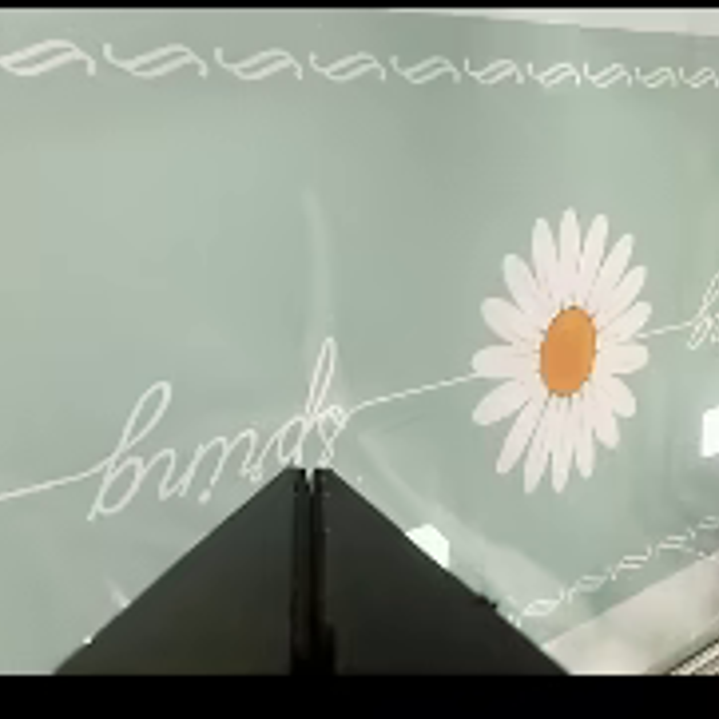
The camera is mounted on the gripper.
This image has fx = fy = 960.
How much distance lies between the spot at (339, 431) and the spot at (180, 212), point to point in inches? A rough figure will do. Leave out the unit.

4

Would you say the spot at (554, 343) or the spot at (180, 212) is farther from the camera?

spot at (554, 343)

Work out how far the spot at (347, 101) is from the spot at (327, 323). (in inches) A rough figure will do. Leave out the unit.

3

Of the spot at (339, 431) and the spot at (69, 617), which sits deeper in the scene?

spot at (339, 431)

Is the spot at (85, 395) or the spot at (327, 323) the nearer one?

spot at (85, 395)

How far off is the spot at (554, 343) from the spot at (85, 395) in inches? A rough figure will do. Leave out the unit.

8

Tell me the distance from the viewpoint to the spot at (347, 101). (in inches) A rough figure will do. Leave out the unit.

12

